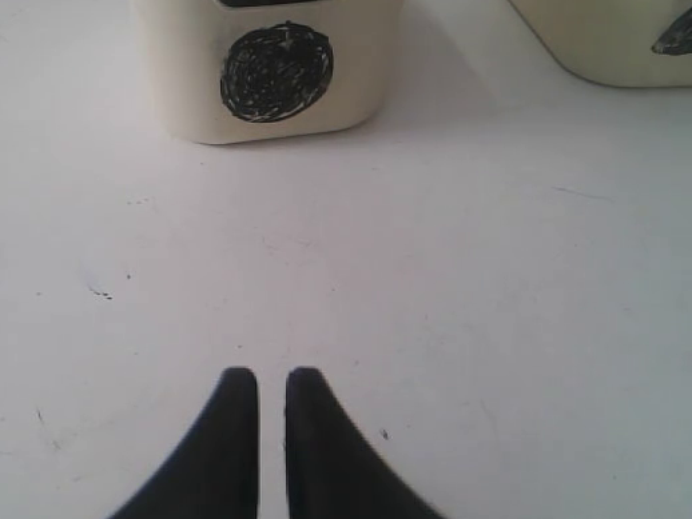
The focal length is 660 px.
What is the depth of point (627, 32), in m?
0.43
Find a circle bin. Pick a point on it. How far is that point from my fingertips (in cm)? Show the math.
Where the fingertips would meet: pixel (271, 414), depth ≈ 12.0 cm
Circle bin: pixel (269, 43), depth ≈ 36.0 cm
Forward = object depth - fingertip depth = 36.0 - 12.0 = 24.0 cm
Right of the fingertips ≈ 0.2 cm
Down from the fingertips ≈ -13.9 cm
Distance = √(forward² + right² + down²) = √(24.0² + 0.2² + (-13.9)²) = 27.7 cm
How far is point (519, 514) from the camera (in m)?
0.24
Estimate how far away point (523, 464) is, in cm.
25.2
